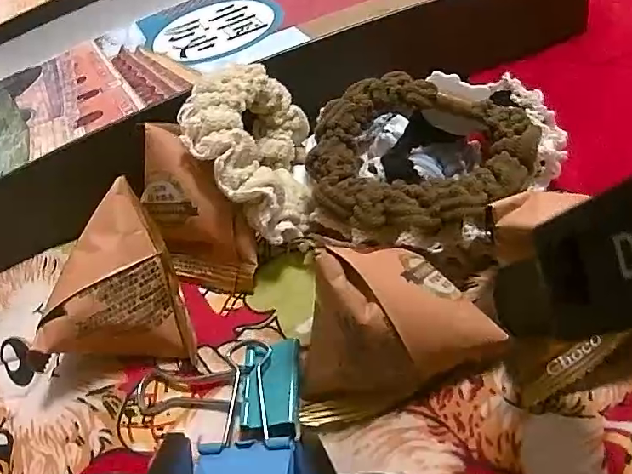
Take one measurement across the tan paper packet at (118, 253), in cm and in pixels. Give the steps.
Real size ≈ 5.5 cm
Edge pixels: (114, 355), (121, 178)
Size in pixels = √((121 − 114)² + (355 − 178)²) = 177 px
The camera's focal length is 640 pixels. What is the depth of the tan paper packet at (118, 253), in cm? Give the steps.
Depth = focal length × real size / size in pixels = 640 × 5.5 / 177 = 19.9 cm
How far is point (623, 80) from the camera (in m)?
0.234
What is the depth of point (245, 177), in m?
0.198
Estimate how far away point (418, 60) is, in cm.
25.2
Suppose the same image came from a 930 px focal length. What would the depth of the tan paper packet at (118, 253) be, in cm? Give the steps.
Depth = focal length × real size / size in pixels = 930 × 5.5 / 177 = 28.9 cm
